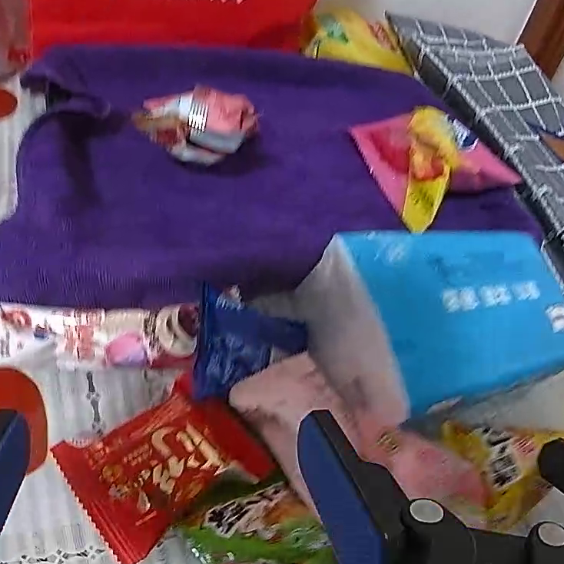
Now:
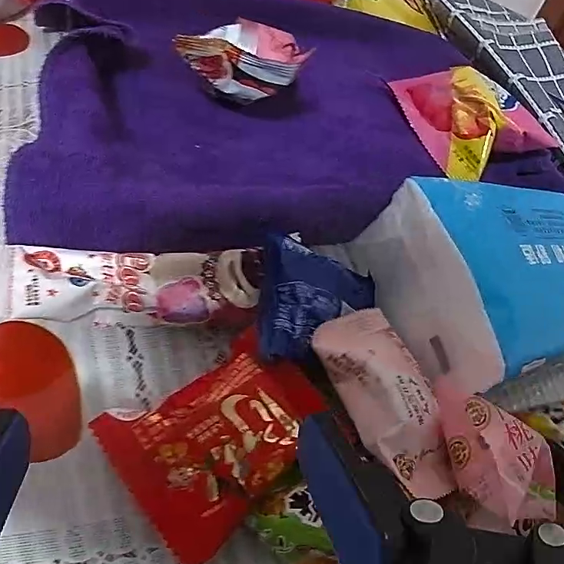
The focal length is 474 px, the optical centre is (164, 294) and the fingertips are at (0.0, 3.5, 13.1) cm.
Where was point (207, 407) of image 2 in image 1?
[142, 438]
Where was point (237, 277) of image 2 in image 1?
[174, 330]
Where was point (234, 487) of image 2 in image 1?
[161, 503]
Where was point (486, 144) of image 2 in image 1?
[441, 186]
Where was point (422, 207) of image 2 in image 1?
[345, 264]
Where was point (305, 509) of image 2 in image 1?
[219, 523]
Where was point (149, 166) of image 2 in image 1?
[110, 233]
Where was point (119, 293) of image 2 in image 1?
[74, 345]
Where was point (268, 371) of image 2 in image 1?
[197, 409]
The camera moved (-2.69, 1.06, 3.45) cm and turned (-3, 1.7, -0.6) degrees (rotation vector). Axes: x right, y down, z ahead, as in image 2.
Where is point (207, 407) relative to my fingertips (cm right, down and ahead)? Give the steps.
Same point in image 1: (142, 438)
Lens distortion: small
With the camera's turn undone = (142, 438) rotated by (3, -1.7, 0.6) degrees = (127, 411)
Shift in x = 127 − 207 = -80 px
Pixels from centre = 127 − 164 = -37 px
Depth = (focal length × move right − pixels from centre × move ahead) ÷ shift = (474 × (-2.69) − (-37) × 3.45) ÷ (-80) = (-1275.06 − (-127.65)) ÷ (-80) = -1147.41 ÷ (-80) = 14.3 cm
Right of the camera = (x − centre x) × depth ÷ focal length = (207 − 164) × 14.3 ÷ 474 = 1.3 cm
Down from the camera = (y − centre y) × depth ÷ focal length = (407 − 294) × 14.3 ÷ 474 = 3.4 cm
Offset = (right, down, depth) − fingertips = (1.3, 3.4, 14.3) − (0.0, 3.5, 13.1) = (1.3, -0.1, 1.2) cm
Between the fingers? maybe
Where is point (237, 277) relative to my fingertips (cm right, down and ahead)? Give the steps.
Same point in image 1: (174, 330)
Lens distortion: small
With the camera's turn undone = (174, 330) rotated by (3, -1.7, 0.6) degrees = (160, 305)
Shift in x = 160 − 237 = -77 px
Pixels from centre = 160 − 164 = -4 px
Depth = (focal length × move right − pixels from centre × move ahead) ÷ shift = (474 × (-2.69) − (-4) × 3.45) ÷ (-77) = (-1275.06 − (-13.8)) ÷ (-77) = -1261.26 ÷ (-77) = 16.4 cm
Right of the camera = (x − centre x) × depth ÷ focal length = (237 − 164) × 16.4 ÷ 474 = 2.5 cm
Down from the camera = (y − centre y) × depth ÷ focal length = (277 − 294) × 16.4 ÷ 474 = -0.6 cm
Offset = (right, down, depth) − fingertips = (2.5, -0.6, 16.4) − (0.0, 3.5, 13.1) = (2.5, -4.1, 3.3) cm
Between the fingers? no
